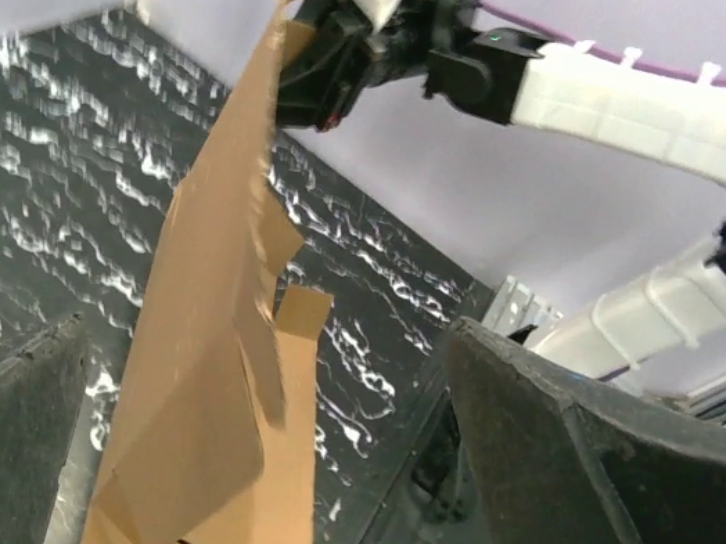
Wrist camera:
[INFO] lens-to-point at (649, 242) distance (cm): 81
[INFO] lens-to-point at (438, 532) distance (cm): 62
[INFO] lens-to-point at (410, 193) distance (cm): 91
